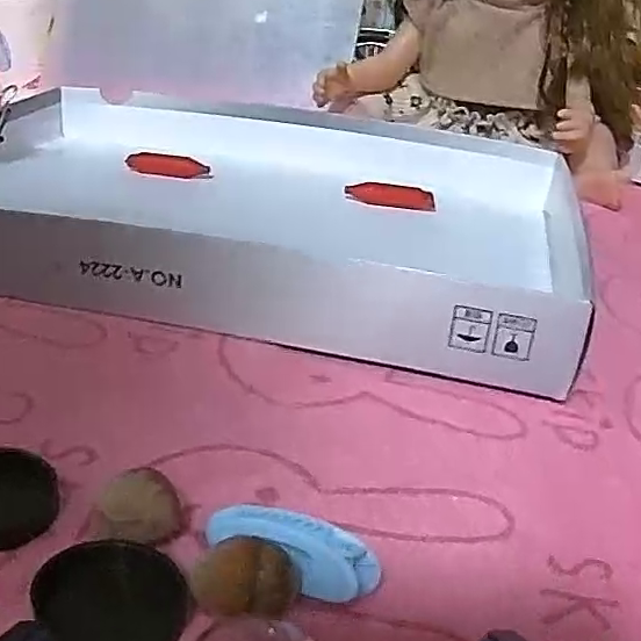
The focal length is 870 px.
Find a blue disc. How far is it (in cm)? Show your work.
Location: (302, 555)
Endpoints: (213, 512), (378, 588)
Span in the image = sqrt((378 - 213)^2 + (588 - 512)^2) = 182 px
Real span: about 4.1 cm
Depth = focal length * real span / span in the image = 870 * 4.1 / 182 = 19.6 cm
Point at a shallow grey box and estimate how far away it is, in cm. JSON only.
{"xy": [189, 281], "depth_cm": 28.8}
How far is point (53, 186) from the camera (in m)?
0.416
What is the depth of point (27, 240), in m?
0.295
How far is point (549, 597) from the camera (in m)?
0.198
